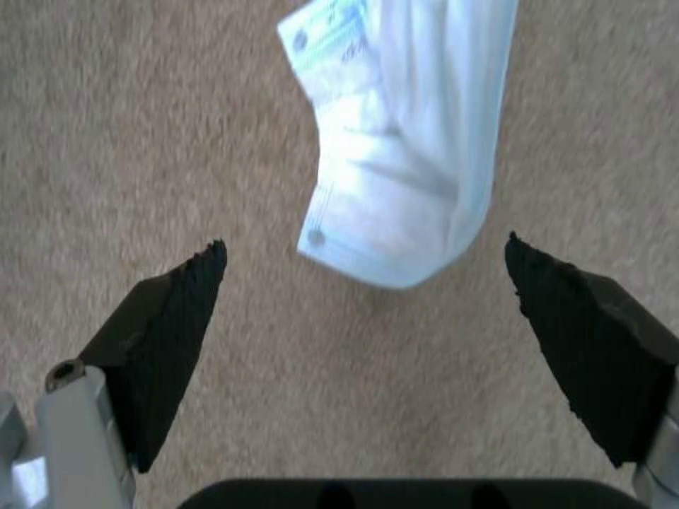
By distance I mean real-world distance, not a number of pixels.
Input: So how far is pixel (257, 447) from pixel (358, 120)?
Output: 0.138 meters
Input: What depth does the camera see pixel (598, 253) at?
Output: 0.161 meters
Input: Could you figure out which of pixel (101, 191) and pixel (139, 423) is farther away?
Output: Pixel (101, 191)
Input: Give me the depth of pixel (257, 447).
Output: 0.185 meters
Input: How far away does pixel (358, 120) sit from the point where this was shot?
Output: 0.164 meters
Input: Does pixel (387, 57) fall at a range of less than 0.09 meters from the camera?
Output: No
